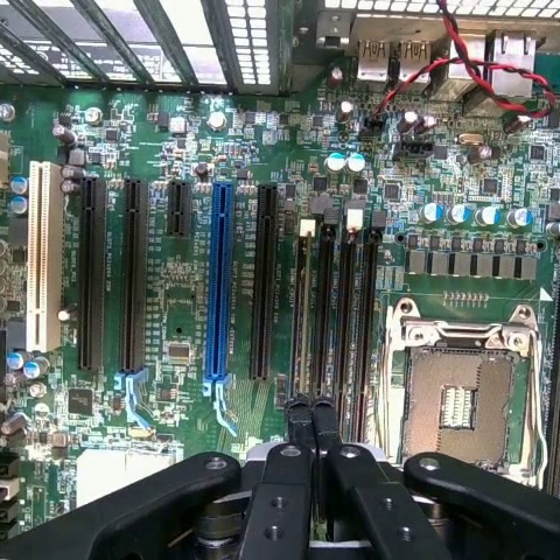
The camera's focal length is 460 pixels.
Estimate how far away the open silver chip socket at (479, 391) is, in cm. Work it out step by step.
Real size ≈ 7.5 cm
Endpoints: (379, 386), (540, 394)
Size in pixels = √((540 - 379)² + (394 - 386)²) = 161 px
Depth = focal length · real size / size in pixels = 460 · 7.5 / 161 = 21.4 cm
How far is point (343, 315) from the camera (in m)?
0.21
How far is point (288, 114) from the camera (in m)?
0.21
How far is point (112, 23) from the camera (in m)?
0.16
